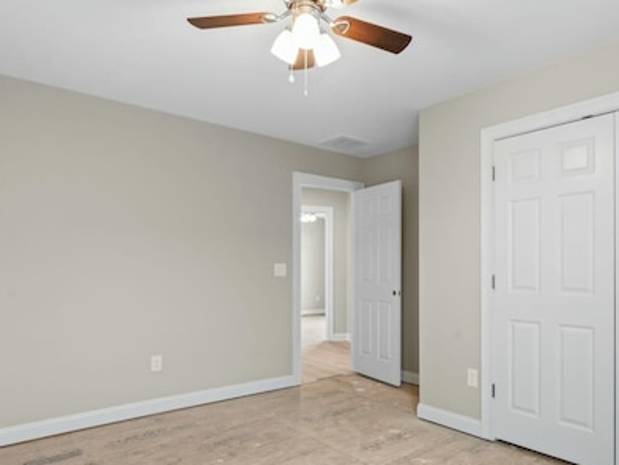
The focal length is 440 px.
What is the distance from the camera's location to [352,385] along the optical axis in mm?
4404

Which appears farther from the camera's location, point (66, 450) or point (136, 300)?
point (136, 300)

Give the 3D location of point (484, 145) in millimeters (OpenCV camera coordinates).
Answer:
(1244, -605, 3021)

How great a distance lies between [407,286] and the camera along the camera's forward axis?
4631 millimetres

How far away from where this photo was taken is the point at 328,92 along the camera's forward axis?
333 cm

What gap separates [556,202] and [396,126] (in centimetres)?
179

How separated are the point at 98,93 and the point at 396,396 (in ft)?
11.5

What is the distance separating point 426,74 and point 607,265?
1661 millimetres

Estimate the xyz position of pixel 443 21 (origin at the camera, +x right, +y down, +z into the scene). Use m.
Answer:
(0.72, -1.10, 2.34)

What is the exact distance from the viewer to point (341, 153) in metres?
5.05

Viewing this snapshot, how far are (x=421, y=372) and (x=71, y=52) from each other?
3195mm

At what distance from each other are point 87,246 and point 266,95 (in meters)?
1.77

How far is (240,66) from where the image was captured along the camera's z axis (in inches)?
118

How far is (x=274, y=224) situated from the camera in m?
4.52

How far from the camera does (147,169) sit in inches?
153

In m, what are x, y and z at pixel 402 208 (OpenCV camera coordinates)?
(1.03, -0.25, 4.71)

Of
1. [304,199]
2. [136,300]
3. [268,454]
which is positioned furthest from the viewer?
[304,199]

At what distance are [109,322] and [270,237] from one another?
1.59 metres

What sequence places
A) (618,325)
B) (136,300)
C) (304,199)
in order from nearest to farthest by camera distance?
1. (618,325)
2. (136,300)
3. (304,199)

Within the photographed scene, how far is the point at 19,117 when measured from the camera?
3430mm

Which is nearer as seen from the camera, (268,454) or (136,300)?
(268,454)

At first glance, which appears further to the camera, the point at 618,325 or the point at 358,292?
the point at 358,292

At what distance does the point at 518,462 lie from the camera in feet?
8.06
